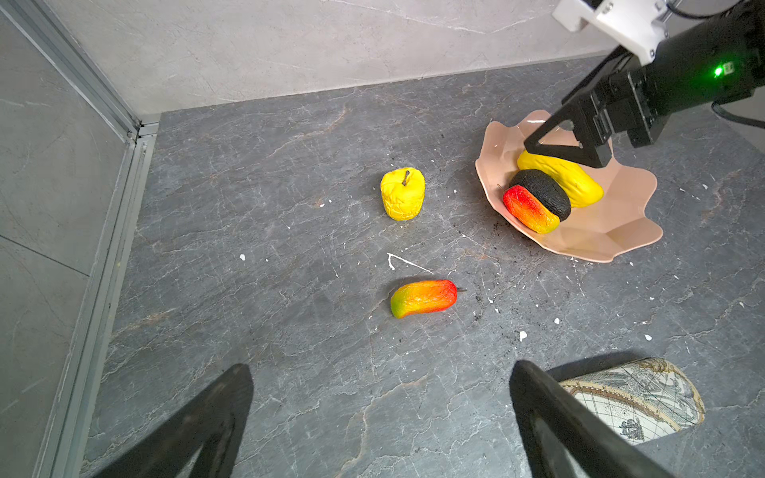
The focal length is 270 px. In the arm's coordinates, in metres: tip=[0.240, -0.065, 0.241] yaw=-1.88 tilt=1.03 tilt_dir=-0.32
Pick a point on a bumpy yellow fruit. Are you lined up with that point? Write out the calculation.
Bumpy yellow fruit: at (402, 185)
Going straight down, the gripper lands at: (376, 402)
Offset right in the picture ≈ 0.034 m
Offset up in the picture ≈ 0.235 m
Picture right, in the arm's axes = (cos(yaw), sin(yaw)) = (cos(-1.88), sin(-1.88)) = (-0.304, -0.953)
Picture up, in the arm's axes = (-sin(yaw), cos(yaw)) = (0.953, -0.304)
Move = offset right × picture right + offset up × picture up = 0.034 × (-0.304, -0.953) + 0.235 × (0.953, -0.304) = (0.214, -0.104) m
Target = tip + move = (0.240, -0.065) + (0.214, -0.104) = (0.454, -0.169) m
Length of the move = √(0.214² + (-0.104)²) = 0.238 m
Lined up (within 0.02 m)? 0.238 ≥ 0.02, so no
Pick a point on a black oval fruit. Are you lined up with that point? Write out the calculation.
Black oval fruit: at (540, 185)
Going straight down, the gripper lands at: (376, 402)
Offset right in the picture ≈ 0.235 m
Offset up in the picture ≈ 0.247 m
Picture right, in the arm's axes = (cos(yaw), sin(yaw)) = (cos(-1.88), sin(-1.88)) = (-0.304, -0.953)
Picture up, in the arm's axes = (-sin(yaw), cos(yaw)) = (0.953, -0.304)
Move = offset right × picture right + offset up × picture up = 0.235 × (-0.304, -0.953) + 0.247 × (0.953, -0.304) = (0.164, -0.299) m
Target = tip + move = (0.240, -0.065) + (0.164, -0.299) = (0.404, -0.364) m
Length of the move = √(0.164² + (-0.299)²) = 0.341 m
Lined up (within 0.02 m)? 0.341 ≥ 0.02, so no
